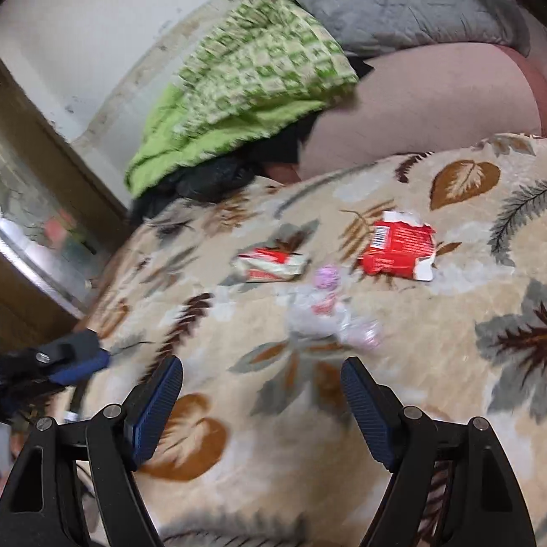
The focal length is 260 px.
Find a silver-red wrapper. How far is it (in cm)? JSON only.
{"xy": [270, 263], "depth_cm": 32.7}
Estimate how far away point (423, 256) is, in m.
0.241
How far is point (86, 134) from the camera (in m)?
0.889
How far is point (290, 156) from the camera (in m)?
0.524
